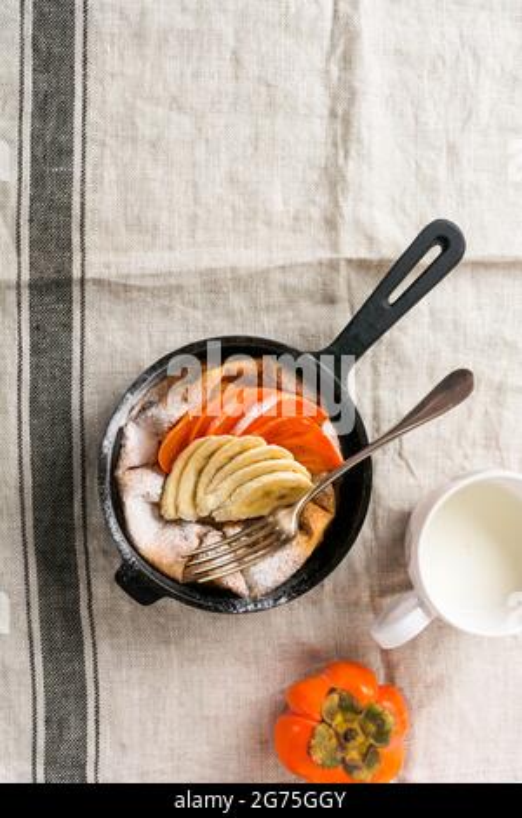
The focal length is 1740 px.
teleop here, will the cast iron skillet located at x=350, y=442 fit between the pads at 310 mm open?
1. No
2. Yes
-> 2
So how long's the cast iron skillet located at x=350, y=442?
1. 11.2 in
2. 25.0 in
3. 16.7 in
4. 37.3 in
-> 1
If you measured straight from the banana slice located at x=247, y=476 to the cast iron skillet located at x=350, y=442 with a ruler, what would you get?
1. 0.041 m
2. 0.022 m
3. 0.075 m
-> 3
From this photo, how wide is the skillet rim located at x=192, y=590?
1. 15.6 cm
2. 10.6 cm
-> 1
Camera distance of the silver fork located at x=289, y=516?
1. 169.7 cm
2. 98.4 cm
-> 2
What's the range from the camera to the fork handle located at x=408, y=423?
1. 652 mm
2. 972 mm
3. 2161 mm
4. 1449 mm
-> 2
